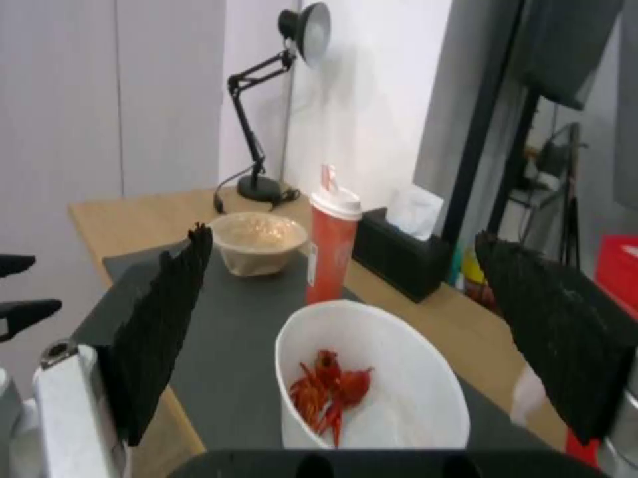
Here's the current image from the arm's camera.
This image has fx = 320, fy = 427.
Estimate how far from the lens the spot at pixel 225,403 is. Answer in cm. 43 centimetres
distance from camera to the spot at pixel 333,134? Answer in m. 1.07 metres
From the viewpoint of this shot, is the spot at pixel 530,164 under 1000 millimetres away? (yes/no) no
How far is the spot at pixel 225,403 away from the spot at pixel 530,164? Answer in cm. 220 centimetres
